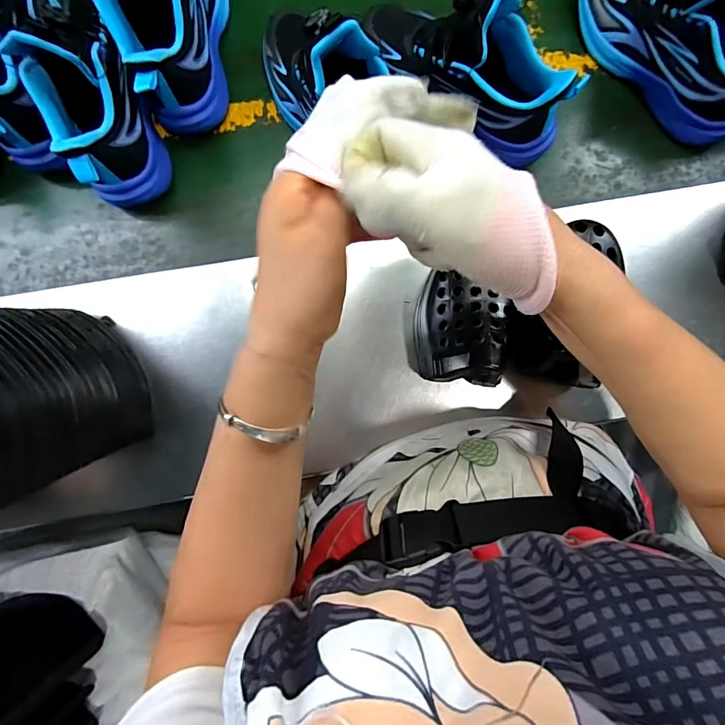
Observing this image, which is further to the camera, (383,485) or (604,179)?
(604,179)

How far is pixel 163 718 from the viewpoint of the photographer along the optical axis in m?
0.225

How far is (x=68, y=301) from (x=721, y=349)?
2.308 feet

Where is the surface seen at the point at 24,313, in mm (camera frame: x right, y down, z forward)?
(-282, -44, 380)

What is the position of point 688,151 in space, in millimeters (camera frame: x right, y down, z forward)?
(397, -256, 442)

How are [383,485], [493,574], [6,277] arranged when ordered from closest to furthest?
[493,574]
[383,485]
[6,277]

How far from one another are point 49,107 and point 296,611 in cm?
48.6

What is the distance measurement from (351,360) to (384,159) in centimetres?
25.8

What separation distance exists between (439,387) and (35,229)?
48.5cm

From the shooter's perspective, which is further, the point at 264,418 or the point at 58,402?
the point at 58,402

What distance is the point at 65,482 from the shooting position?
2.009ft

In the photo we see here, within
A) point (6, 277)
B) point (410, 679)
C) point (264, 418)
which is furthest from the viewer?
point (6, 277)

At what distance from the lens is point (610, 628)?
16.4 centimetres

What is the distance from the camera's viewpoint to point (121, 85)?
15.92 inches

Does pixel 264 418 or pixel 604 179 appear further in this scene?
pixel 604 179

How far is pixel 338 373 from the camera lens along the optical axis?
1.472 feet

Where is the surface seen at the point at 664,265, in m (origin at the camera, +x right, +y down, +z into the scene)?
(0.337, -0.108, 0.416)

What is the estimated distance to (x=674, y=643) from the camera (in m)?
0.150

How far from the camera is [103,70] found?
380mm

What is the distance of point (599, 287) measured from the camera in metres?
0.193

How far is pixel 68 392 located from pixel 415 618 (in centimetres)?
31.9

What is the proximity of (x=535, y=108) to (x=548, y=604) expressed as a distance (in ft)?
1.289

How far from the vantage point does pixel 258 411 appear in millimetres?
244
